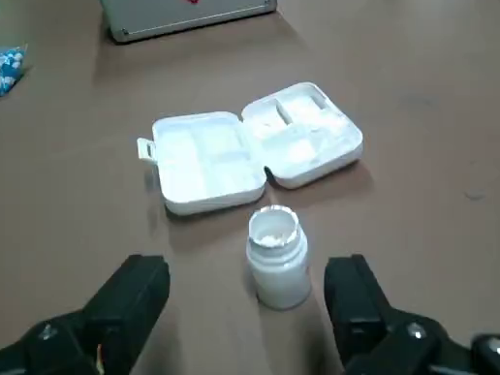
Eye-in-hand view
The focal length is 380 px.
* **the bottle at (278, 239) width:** 30 millimeters.
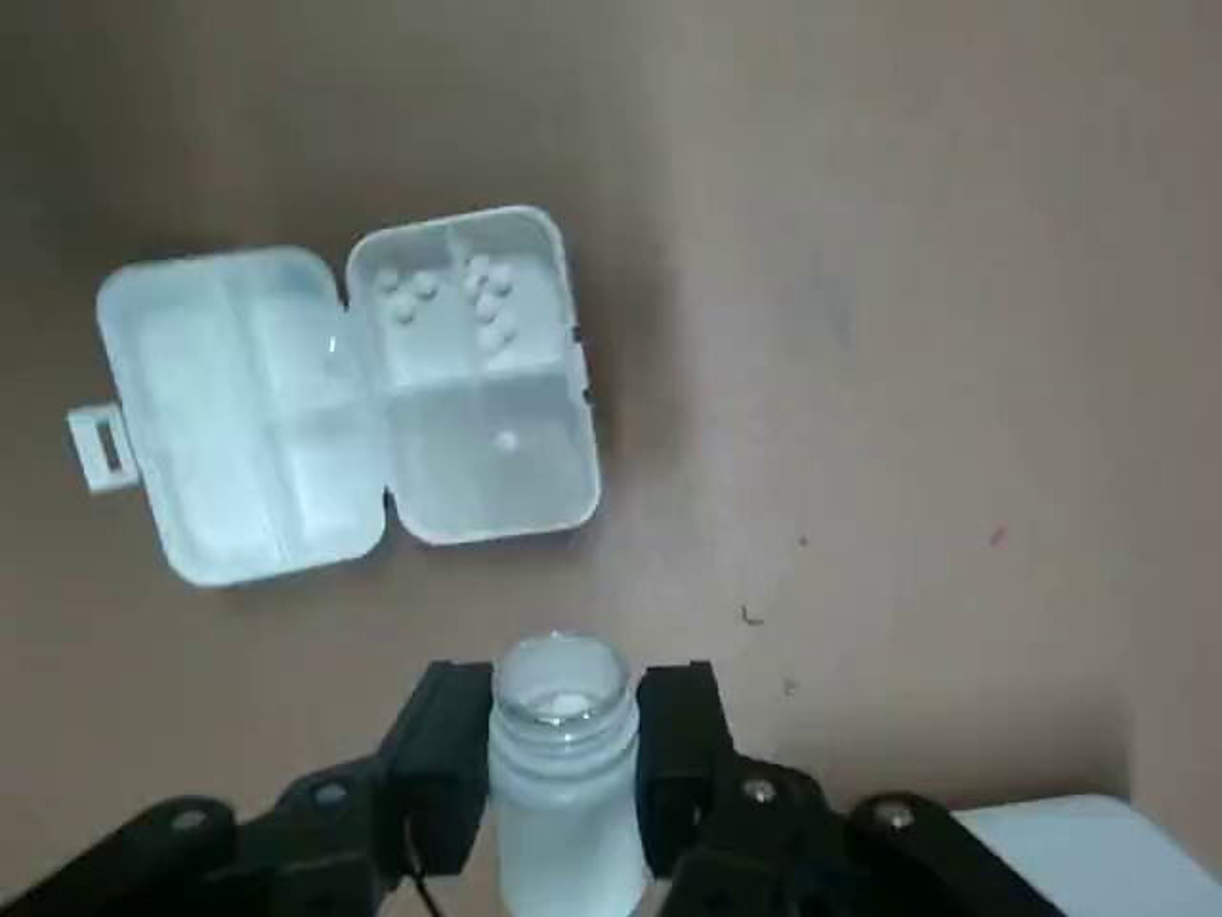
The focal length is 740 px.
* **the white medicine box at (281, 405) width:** 107 millimeters.
